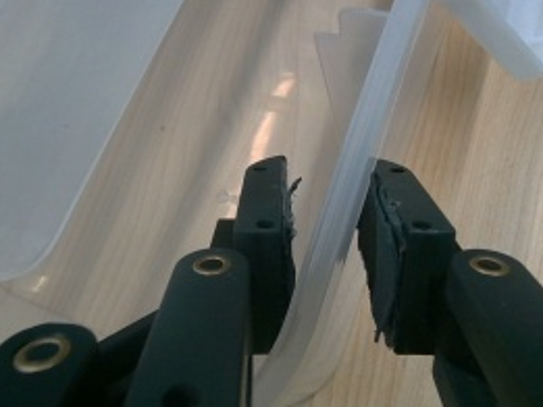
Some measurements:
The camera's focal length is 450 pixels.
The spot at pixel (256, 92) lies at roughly 22.0 centimetres from the camera.
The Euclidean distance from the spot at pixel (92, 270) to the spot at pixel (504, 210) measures 17.4 centimetres.
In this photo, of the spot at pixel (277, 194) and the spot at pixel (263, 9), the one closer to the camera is the spot at pixel (277, 194).
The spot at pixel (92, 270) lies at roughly 20.3 centimetres from the camera.
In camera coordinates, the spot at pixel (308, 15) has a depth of 23.0 centimetres.
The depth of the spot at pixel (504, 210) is 17.0 centimetres.
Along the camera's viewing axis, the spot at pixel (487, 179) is 17.6 centimetres out.
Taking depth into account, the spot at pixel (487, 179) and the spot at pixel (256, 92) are 11.2 centimetres apart.
